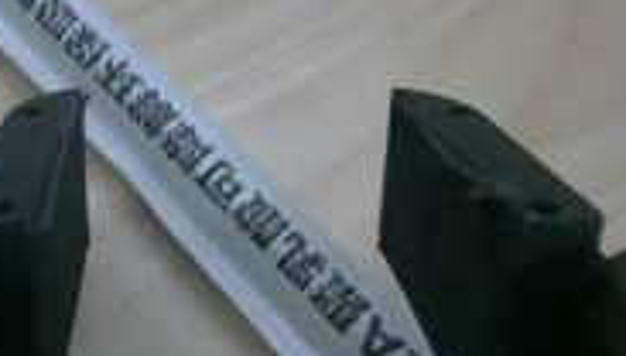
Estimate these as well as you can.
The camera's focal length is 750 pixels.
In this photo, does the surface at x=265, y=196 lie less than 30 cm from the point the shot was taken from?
yes
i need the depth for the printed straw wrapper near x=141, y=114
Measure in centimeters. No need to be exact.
I'd say 12 cm.
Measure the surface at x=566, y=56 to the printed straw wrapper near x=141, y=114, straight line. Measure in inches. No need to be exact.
Around 4 in.
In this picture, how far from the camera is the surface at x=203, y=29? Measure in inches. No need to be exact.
Roughly 6 in from the viewpoint.
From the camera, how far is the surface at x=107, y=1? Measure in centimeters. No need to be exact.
It's about 14 cm away.
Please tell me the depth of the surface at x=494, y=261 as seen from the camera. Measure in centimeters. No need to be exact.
8 cm from the camera.
